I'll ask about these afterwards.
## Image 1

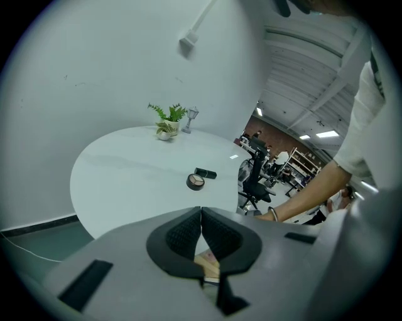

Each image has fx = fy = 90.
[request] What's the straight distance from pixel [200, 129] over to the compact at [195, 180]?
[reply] From pixel [200, 129] to the compact at [195, 180] it is 31.1in.
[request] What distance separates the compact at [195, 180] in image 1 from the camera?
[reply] The photo places the compact at [195, 180] in image 1 at a depth of 9.9in.
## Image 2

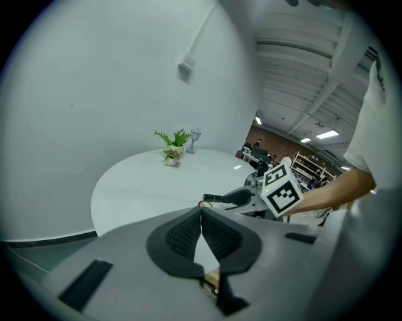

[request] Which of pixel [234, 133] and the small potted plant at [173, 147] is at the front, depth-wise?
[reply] From the camera's viewpoint, the closer of pixel [234, 133] and the small potted plant at [173, 147] is the small potted plant at [173, 147].
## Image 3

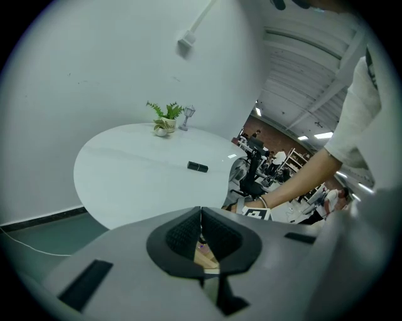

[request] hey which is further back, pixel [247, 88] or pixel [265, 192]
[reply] Comparing pixel [265, 192] and pixel [247, 88], the more distant object is pixel [265, 192].
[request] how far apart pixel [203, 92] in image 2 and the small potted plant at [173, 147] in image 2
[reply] Pixel [203, 92] in image 2 and the small potted plant at [173, 147] in image 2 are 20.8in apart.
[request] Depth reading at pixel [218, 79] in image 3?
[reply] The camera depth at pixel [218, 79] in image 3 is 28.5in.
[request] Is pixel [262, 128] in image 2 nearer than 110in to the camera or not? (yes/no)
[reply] No.
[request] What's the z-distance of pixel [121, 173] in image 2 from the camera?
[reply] The camera depth at pixel [121, 173] in image 2 is 11.5in.
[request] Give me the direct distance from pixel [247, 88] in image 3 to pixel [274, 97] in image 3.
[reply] The vector from pixel [247, 88] in image 3 to pixel [274, 97] in image 3 has a length of 105.0in.
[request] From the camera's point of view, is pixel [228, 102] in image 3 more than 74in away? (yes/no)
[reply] No.
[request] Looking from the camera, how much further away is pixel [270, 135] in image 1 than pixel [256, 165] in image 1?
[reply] The additional distance from the camera to pixel [270, 135] in image 1, beyond pixel [256, 165] in image 1, is 100.8in.
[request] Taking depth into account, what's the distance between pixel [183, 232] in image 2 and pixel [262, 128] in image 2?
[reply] Pixel [183, 232] in image 2 and pixel [262, 128] in image 2 are 220.4in apart.
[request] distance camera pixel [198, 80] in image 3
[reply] Pixel [198, 80] in image 3 appears at a camera distance of 24.2in.
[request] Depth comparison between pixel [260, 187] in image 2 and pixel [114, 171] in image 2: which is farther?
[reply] As for pixel [260, 187] in image 2 and pixel [114, 171] in image 2, the farther away is pixel [114, 171] in image 2.
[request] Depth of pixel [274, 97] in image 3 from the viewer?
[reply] Pixel [274, 97] in image 3 has a depth from the camera of 99.5in.
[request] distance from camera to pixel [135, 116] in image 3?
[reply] Seen from the camera, pixel [135, 116] in image 3 lies at a depth of 18.7in.
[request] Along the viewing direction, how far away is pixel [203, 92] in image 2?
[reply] The z-distance from the camera to pixel [203, 92] in image 2 is 25.9in.
